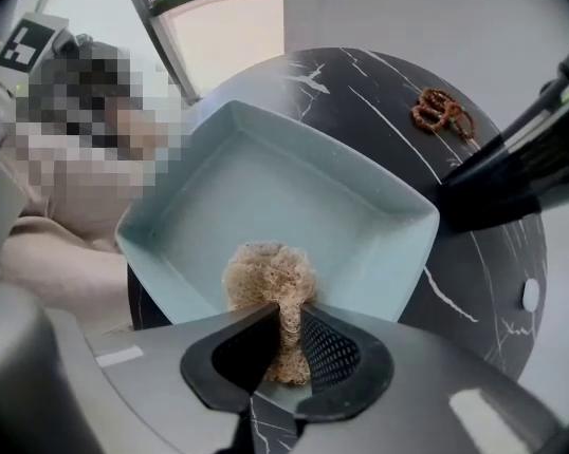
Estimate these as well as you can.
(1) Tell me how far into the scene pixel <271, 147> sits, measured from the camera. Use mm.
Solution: 141 mm
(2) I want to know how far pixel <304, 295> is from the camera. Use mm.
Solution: 107 mm
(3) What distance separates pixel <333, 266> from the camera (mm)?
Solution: 117 mm
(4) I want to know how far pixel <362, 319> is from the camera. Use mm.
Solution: 74 mm
